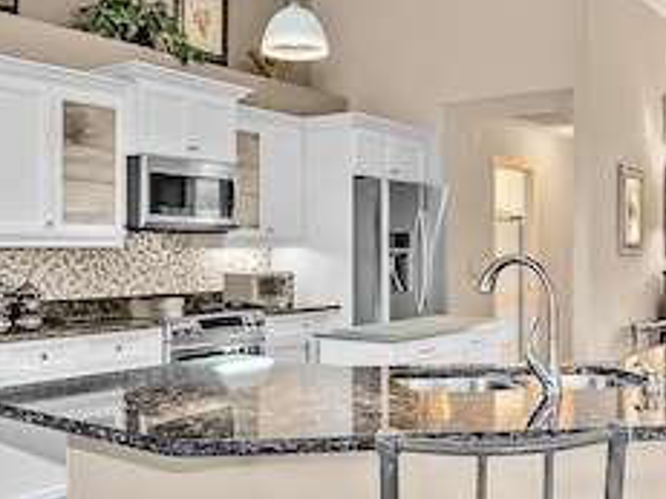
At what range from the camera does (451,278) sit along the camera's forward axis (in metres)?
6.28

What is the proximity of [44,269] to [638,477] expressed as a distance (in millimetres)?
3611

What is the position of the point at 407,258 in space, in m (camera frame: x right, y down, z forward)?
(0.53, 0.06, 5.95)

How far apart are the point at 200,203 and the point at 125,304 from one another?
759mm

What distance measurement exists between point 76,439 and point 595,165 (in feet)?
13.1

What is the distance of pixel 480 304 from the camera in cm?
660

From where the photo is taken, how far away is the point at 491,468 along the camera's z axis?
6.41 ft

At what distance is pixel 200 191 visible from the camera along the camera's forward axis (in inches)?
199

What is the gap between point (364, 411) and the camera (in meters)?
1.94

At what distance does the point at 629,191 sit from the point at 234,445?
482 centimetres

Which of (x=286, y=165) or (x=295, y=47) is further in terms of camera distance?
(x=286, y=165)

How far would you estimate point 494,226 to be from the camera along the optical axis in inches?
262

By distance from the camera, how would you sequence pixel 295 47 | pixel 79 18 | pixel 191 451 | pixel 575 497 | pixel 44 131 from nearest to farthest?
pixel 191 451, pixel 575 497, pixel 295 47, pixel 44 131, pixel 79 18

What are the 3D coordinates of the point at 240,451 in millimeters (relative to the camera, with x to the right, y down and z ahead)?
(-171, 384, 1644)

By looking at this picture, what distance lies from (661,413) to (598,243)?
387 centimetres

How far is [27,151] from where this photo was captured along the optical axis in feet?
14.2

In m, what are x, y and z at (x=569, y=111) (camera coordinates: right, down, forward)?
(1.70, -0.99, 6.09)

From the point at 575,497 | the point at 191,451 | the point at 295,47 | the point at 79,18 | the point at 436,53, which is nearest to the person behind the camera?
the point at 191,451

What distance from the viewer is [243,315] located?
4961mm

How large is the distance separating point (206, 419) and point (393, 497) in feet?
1.95

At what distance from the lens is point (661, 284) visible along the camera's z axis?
682 centimetres

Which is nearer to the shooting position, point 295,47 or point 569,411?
point 569,411

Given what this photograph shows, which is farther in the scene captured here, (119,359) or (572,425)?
(119,359)
